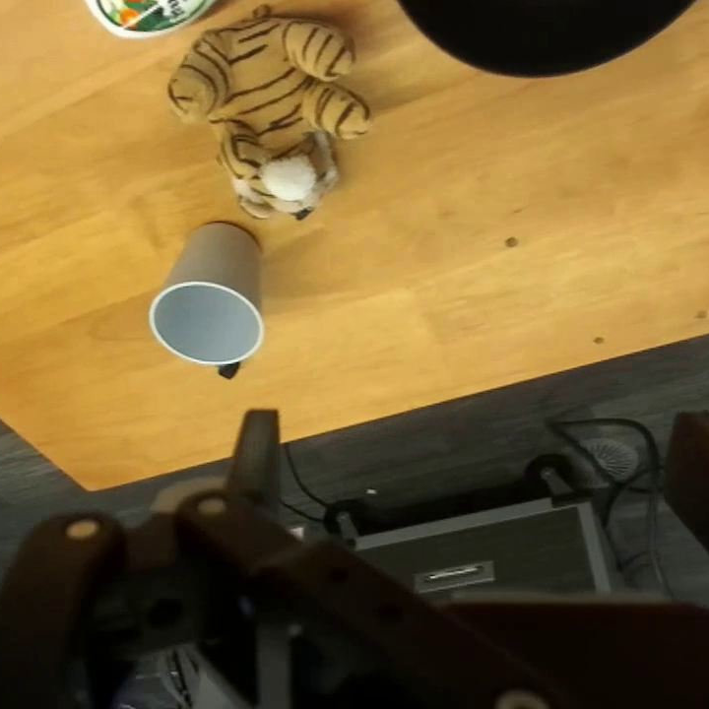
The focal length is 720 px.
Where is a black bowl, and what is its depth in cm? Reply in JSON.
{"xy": [523, 37], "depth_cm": 38.4}
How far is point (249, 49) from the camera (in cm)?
39.5
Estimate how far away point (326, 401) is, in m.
0.68
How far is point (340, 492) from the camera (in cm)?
214.3
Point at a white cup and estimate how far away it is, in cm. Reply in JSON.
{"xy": [203, 328], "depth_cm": 53.4}
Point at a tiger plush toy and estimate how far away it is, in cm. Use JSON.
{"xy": [251, 85], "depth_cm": 40.0}
